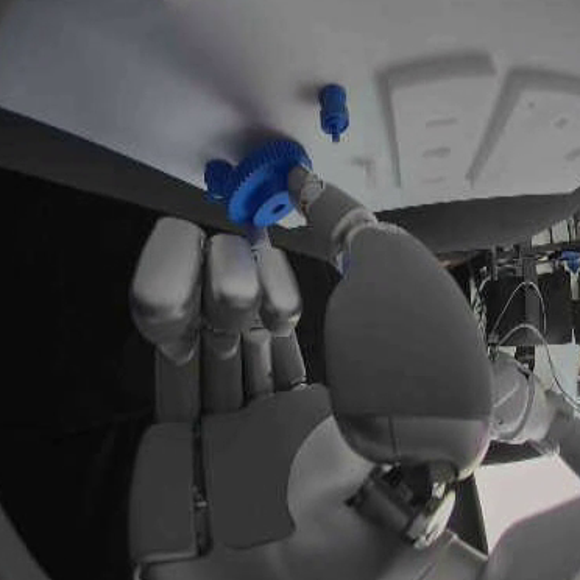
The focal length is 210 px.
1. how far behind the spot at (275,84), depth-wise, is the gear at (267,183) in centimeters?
4.6 cm
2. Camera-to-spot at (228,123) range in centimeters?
10.1 cm
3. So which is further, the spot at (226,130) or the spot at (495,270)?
the spot at (495,270)
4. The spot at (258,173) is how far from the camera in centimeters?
11.5 cm
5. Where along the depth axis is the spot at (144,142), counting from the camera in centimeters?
10.5 cm
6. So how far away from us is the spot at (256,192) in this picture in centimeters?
12.7 cm
